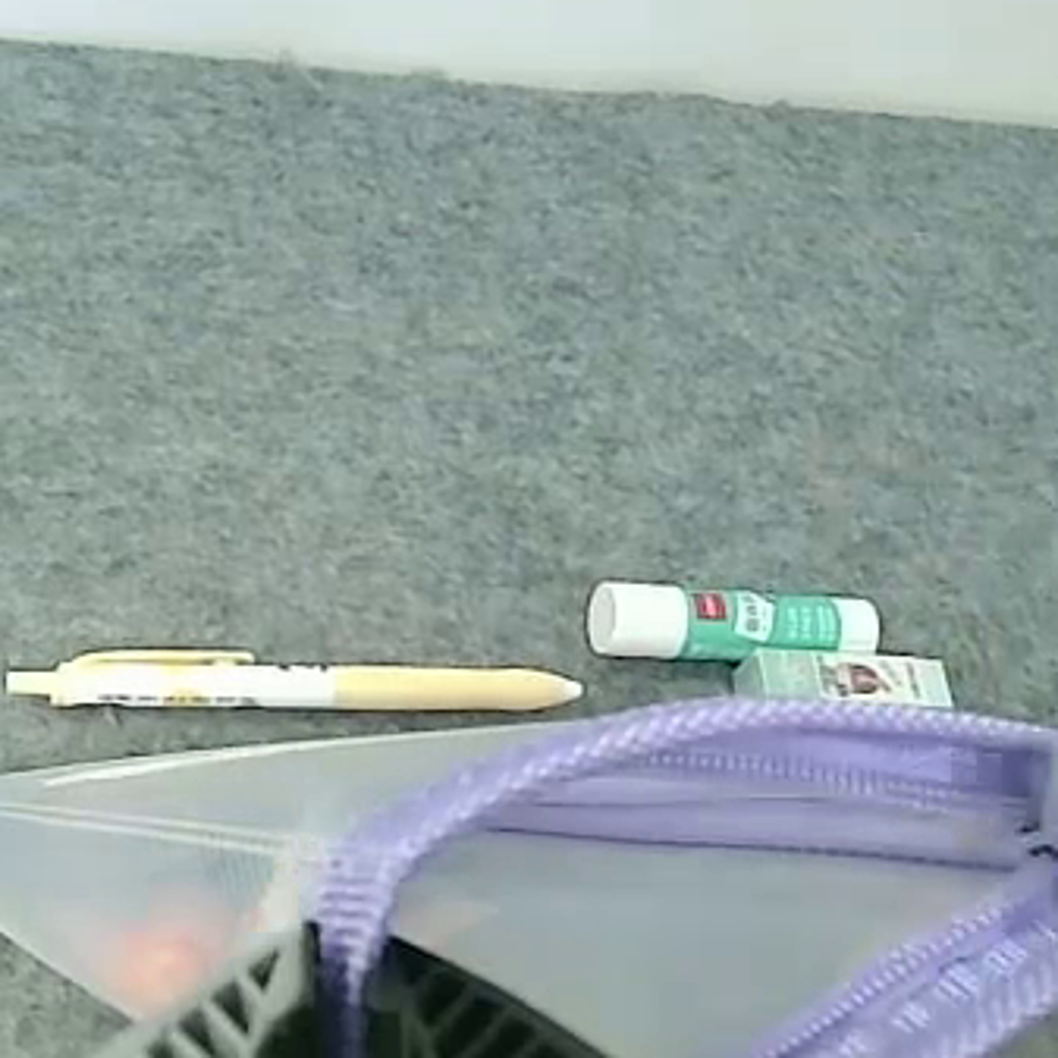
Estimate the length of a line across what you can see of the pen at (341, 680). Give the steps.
Physical span ≈ 14.5 cm
Endpoints: (7, 675), (579, 684)
Apparent span = √((579 - 7)² + (684 - 675)²) = 572 px
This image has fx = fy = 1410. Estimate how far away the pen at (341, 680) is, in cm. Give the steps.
Depth = focal length · physical span / apparent span = 1410 · 14.5 / 572 = 35.7 cm
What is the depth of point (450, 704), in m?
0.364
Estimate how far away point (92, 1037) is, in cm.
30.2
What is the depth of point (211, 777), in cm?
33.1
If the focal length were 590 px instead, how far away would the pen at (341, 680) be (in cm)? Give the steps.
Depth = focal length · physical span / apparent span = 590 · 14.5 / 572 = 15.0 cm
